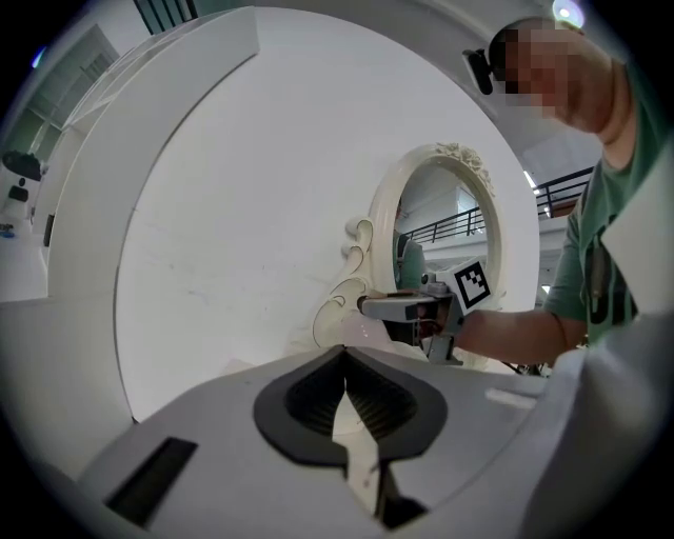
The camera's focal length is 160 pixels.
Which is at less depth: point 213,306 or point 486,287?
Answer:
point 486,287
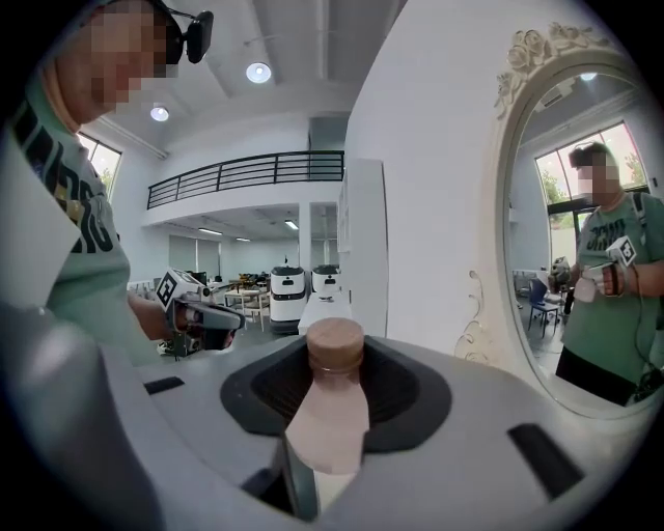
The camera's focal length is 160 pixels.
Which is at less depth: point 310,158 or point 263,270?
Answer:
point 310,158
